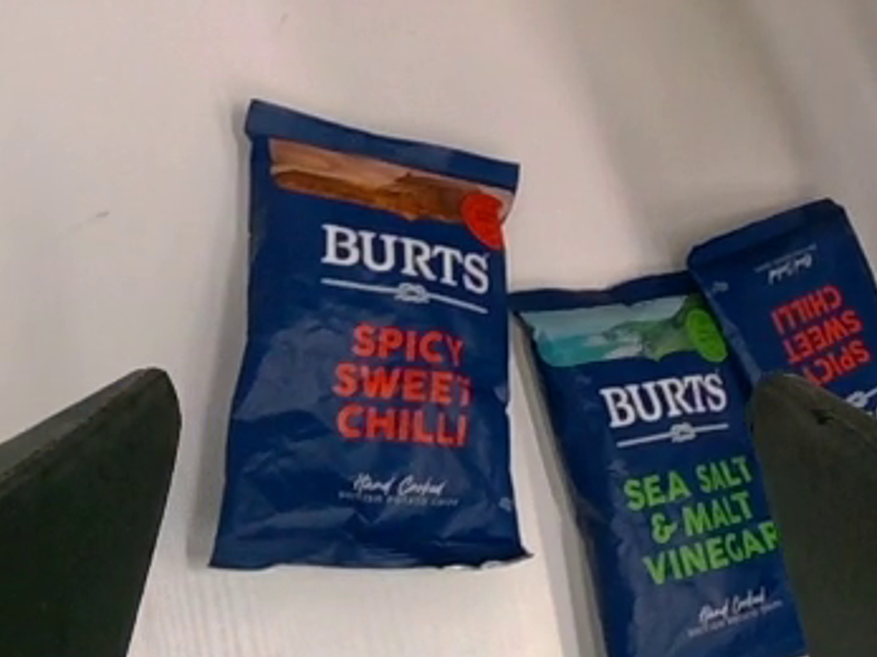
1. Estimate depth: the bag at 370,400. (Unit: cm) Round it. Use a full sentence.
The bag at 370,400 lies at roughly 40 centimetres from the camera.
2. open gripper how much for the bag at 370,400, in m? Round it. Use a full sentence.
To grasp the bag at 370,400, the gripper must open about 0.11 metres.
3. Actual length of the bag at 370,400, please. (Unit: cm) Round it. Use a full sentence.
Measured along its longest side, the bag at 370,400 is about 19 centimetres.
